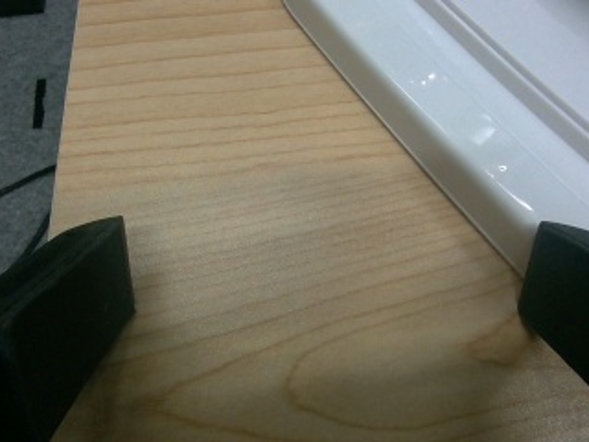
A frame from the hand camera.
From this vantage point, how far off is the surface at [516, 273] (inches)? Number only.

4.2

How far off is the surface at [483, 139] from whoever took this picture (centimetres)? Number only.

11.1

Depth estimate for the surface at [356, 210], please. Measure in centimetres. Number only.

11.1

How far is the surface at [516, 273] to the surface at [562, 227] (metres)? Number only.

0.030

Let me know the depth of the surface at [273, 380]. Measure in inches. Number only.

3.6

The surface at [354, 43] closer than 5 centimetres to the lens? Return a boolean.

false

